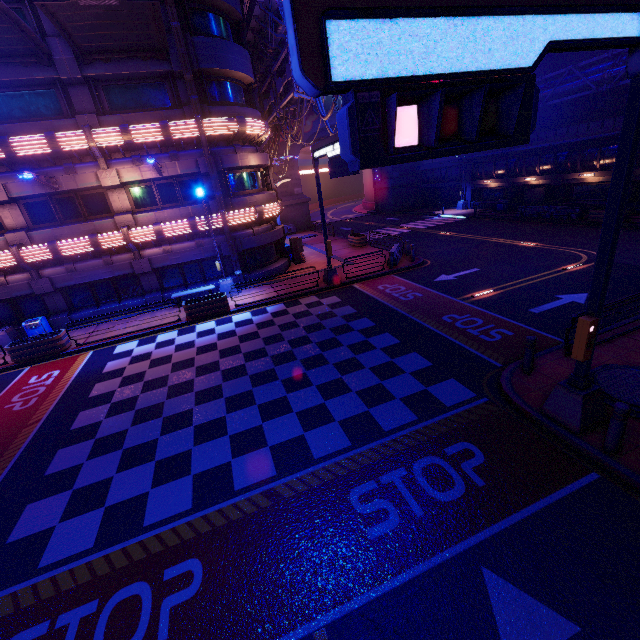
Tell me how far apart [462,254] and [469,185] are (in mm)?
20996

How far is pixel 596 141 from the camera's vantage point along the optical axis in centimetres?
2436

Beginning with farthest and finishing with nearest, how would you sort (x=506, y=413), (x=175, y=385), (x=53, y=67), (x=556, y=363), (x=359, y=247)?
(x=359, y=247) → (x=53, y=67) → (x=175, y=385) → (x=556, y=363) → (x=506, y=413)

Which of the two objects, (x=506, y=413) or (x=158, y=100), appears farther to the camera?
(x=158, y=100)

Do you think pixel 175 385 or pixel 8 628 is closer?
pixel 8 628

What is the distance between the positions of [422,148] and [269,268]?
18.6 meters

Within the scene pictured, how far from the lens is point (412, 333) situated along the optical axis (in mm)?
12117

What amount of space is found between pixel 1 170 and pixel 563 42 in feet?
71.9

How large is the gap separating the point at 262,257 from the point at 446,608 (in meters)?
20.1

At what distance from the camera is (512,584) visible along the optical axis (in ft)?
15.3

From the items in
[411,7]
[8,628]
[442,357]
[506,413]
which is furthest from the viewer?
[442,357]

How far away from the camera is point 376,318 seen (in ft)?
45.4

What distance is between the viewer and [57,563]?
19.5 feet

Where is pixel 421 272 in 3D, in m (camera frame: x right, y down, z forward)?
(5.98, -2.80, 18.86)

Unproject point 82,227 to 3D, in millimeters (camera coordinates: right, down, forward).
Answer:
(-12652, -4928, 17047)

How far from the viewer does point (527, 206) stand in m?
28.2

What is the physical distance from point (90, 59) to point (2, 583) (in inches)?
783

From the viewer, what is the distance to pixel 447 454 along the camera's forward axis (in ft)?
22.6

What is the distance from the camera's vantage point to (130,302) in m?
19.0

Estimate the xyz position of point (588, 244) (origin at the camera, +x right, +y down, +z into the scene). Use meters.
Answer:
(15.99, -4.50, 19.06)

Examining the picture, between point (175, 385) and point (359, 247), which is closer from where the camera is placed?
point (175, 385)

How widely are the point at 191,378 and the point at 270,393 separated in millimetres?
3450

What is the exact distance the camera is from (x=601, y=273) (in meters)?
5.75
